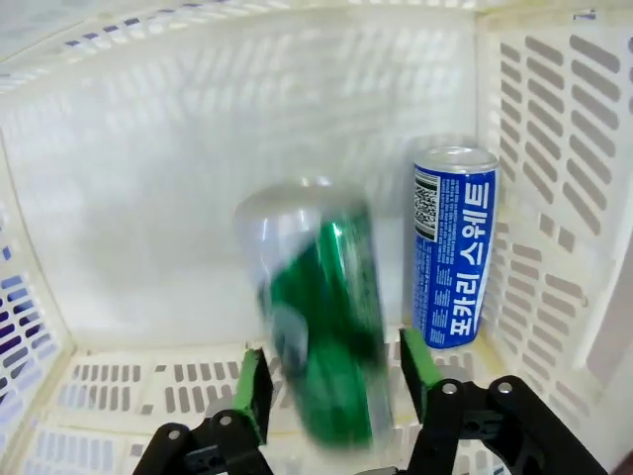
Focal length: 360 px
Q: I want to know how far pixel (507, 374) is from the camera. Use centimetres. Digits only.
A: 21.0
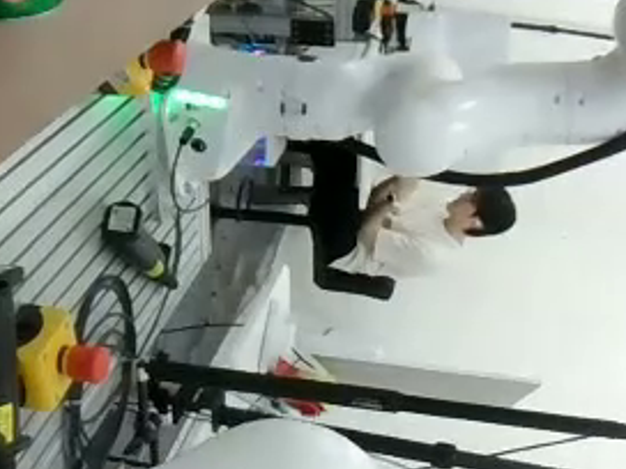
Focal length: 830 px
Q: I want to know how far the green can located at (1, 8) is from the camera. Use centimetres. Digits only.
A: 46.9
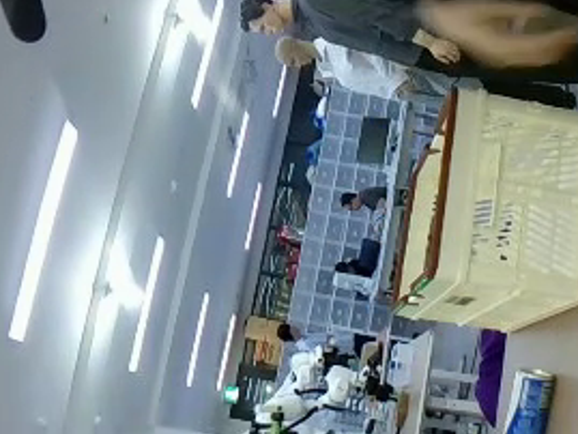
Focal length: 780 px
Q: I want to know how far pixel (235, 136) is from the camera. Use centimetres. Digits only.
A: 544.3
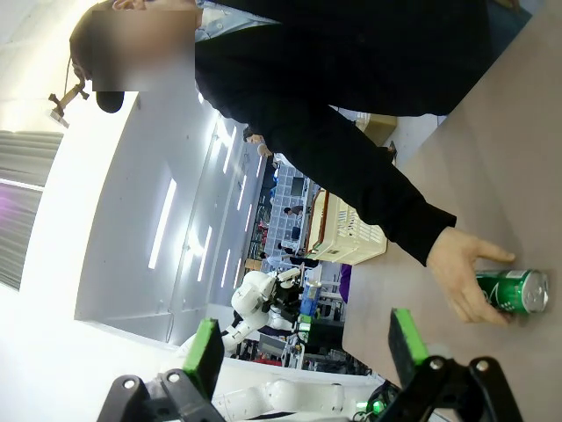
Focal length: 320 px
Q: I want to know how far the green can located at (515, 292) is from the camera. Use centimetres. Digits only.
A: 27.3
